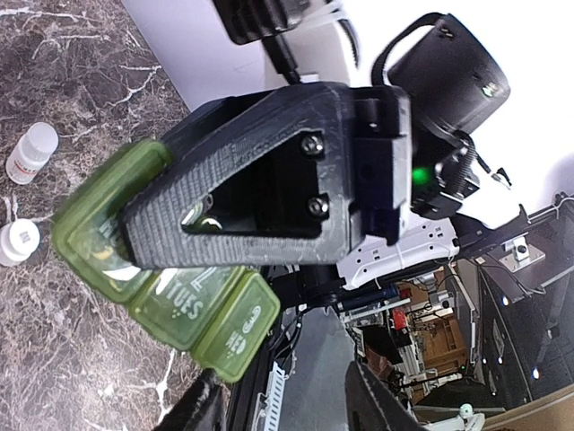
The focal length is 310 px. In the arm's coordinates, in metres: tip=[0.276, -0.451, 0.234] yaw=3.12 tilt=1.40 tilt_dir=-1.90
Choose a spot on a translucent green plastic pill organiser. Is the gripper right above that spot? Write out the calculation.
Translucent green plastic pill organiser: at (213, 313)
Where the gripper would land: (44, 385)
Gap right in the image ~ -0.021 m (as if seen from straight overhead; perspective puts the point's pixel right of the landing spot)
Gap up in the image ~ 0.020 m
Image right, in the arm's axes = (cos(yaw), sin(yaw)) = (cos(3.12), sin(3.12)) = (-1.000, 0.022)
Image up, in the arm's axes = (-sin(yaw), cos(yaw)) = (-0.022, -1.000)
Move = gap right * image right + gap up * image up = -0.021 * (-1.000, 0.022) + 0.020 * (-0.022, -1.000) = (0.021, -0.020) m
Goal = tip + move = (0.276, -0.451) + (0.021, -0.020) = (0.297, -0.471) m
Length of the move = sqrt(0.021**2 + (-0.020)**2) = 0.029 m
Lined up (within 0.02 m)? 0.029 >= 0.02, so no
